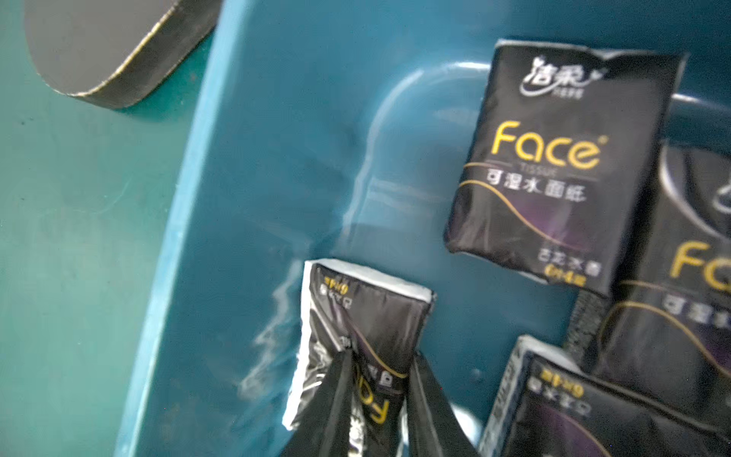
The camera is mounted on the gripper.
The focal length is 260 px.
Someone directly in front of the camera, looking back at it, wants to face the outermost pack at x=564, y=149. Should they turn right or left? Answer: Left.
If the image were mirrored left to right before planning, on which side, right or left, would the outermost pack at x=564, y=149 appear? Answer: Left.
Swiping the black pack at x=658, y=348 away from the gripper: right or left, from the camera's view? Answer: Right.
